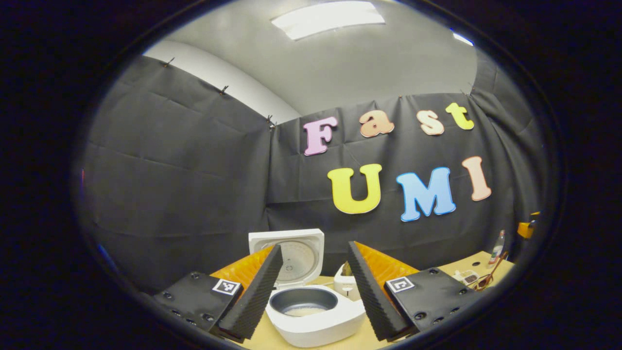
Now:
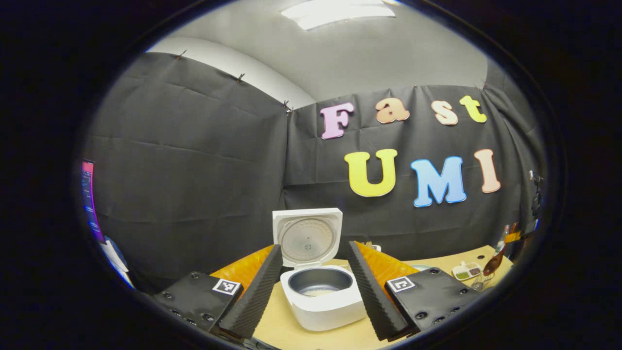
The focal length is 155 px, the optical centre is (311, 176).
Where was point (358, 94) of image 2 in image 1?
[342, 107]
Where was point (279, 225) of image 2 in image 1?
[256, 247]
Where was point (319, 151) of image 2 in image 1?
[301, 168]
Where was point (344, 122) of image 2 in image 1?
[327, 137]
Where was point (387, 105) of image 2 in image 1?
[371, 118]
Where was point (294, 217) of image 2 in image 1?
[272, 239]
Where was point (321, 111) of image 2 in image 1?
[305, 126]
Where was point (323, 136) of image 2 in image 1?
[306, 152]
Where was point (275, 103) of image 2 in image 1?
[258, 118]
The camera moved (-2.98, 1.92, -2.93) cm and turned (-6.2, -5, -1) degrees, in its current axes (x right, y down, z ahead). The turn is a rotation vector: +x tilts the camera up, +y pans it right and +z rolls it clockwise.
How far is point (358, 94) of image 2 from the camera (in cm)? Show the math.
Same point in image 1: (342, 107)
Lens distortion: too large to triangulate
Depth ~ 116.0 cm
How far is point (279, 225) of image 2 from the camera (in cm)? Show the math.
Same point in image 1: (256, 247)
Lens distortion: too large to triangulate
Depth ~ 47.9 cm
